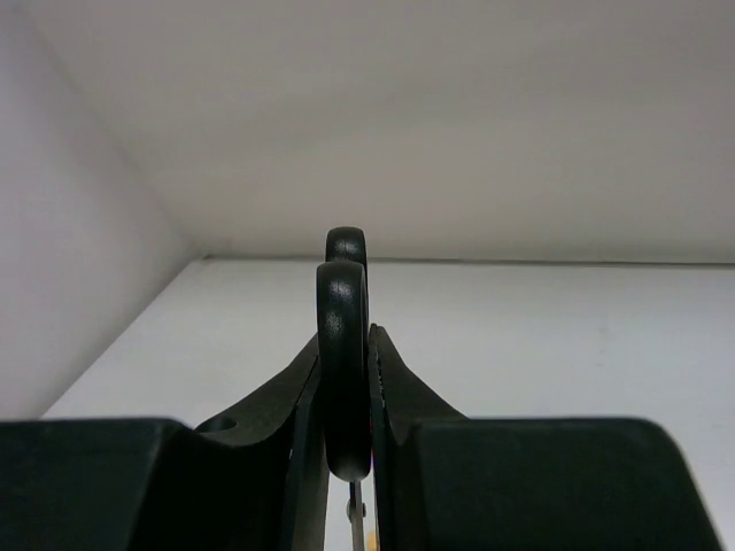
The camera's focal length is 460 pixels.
- From where the camera is, is point (144, 268) the more distant one compared to point (474, 23)?
A) No B) Yes
- B
- What's the range from the camera to point (565, 265)?
A) 158 mm B) 321 mm C) 78 mm D) 652 mm
- D
- how far away is point (289, 131) from the camera in this shot
A) 3049 mm B) 693 mm C) 6393 mm D) 1454 mm
- B
- Could you tell me how far apart point (144, 268) and point (474, 23) really are?
A) 1465 mm B) 798 mm
- B
